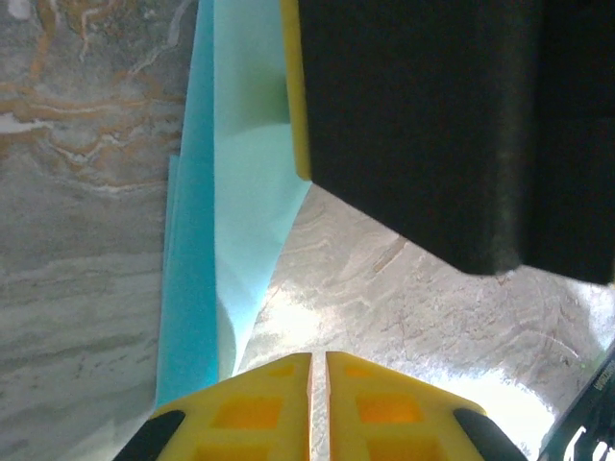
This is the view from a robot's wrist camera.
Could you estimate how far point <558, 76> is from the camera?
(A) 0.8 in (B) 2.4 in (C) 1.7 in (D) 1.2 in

C

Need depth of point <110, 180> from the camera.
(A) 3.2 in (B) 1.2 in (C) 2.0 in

A

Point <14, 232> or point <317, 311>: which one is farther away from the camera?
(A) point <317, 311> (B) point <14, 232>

A

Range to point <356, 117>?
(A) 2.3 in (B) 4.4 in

A

